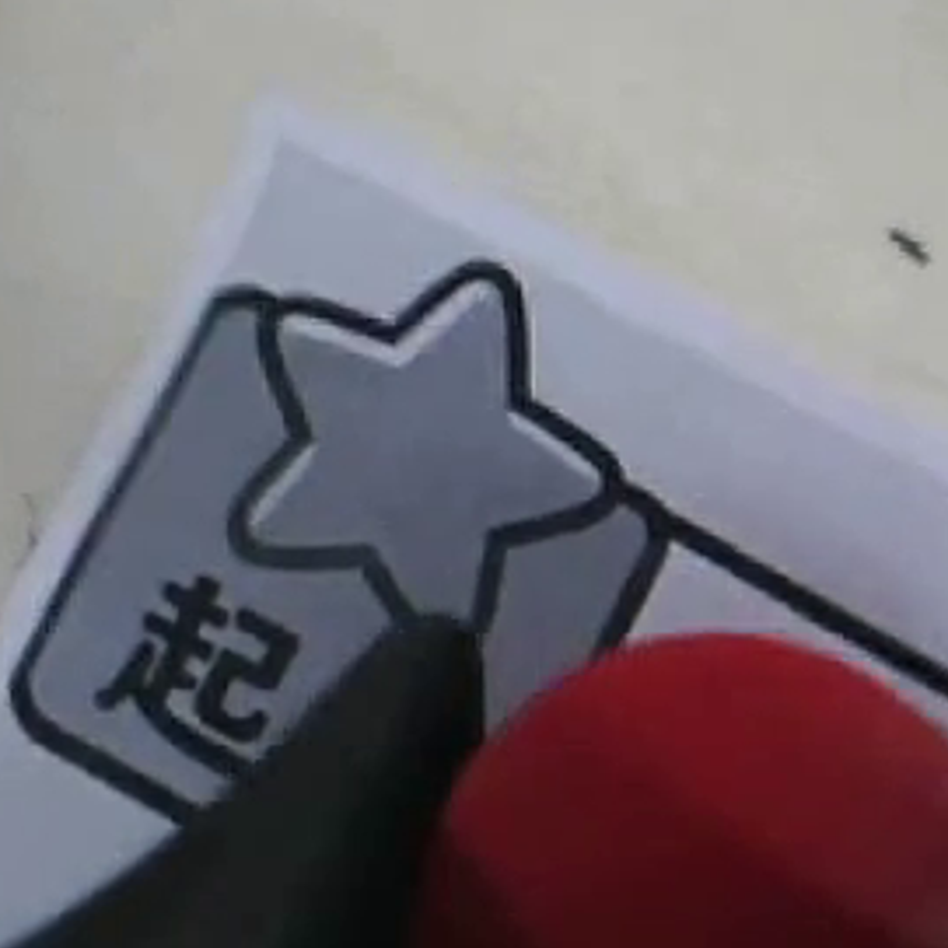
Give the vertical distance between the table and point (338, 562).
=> ~0 millimetres.
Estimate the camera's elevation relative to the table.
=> ~171 millimetres.
